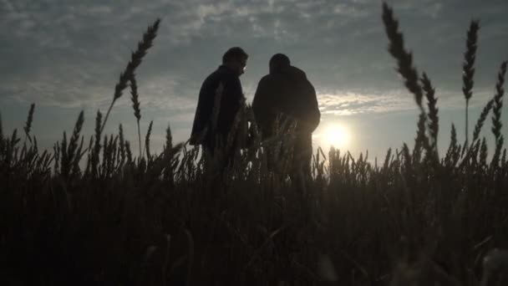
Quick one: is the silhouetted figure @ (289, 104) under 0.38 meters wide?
Nope.
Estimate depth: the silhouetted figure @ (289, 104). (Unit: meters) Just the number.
4.8
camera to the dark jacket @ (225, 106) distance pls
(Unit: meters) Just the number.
4.5
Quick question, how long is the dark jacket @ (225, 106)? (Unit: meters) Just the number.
0.7
